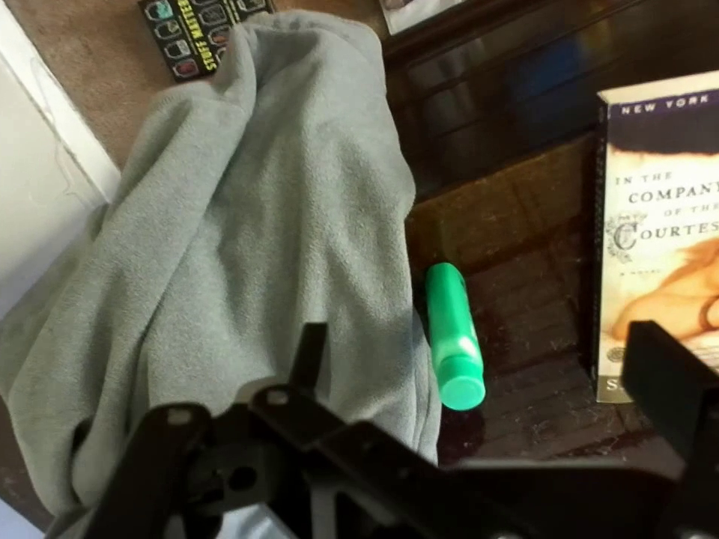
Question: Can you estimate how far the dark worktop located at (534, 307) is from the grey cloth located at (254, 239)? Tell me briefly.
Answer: 0.181 m or so.

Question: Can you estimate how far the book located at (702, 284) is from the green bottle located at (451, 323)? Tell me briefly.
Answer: 0.149 m or so.

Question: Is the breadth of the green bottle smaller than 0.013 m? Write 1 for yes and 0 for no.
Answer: 0

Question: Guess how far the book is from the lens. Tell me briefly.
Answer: Somewhere near 0.313 m.

